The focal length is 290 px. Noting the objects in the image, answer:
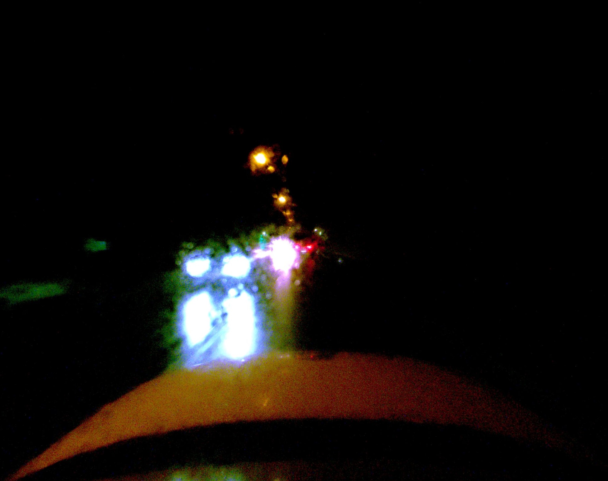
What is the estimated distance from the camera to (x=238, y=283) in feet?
41.3

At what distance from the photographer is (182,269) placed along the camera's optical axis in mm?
15215

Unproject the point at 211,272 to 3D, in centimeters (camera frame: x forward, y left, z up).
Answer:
(1256, 396, -136)

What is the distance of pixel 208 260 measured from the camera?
12576mm

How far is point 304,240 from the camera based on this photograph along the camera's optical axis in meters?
29.1

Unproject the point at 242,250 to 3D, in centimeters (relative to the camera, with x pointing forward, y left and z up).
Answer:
(1283, 273, -41)

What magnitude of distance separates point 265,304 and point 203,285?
227 inches

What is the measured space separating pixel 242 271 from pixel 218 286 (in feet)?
3.95

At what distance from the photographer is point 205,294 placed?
478 inches

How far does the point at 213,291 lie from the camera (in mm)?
12430

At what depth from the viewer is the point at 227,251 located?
41.6ft

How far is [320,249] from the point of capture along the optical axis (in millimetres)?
29082

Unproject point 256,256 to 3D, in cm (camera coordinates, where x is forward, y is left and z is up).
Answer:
(1312, 216, -73)

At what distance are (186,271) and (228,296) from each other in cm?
417

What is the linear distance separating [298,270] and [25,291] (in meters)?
22.8

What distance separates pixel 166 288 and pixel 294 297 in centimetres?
491

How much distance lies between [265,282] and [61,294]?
19.3 ft

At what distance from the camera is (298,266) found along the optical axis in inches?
1139
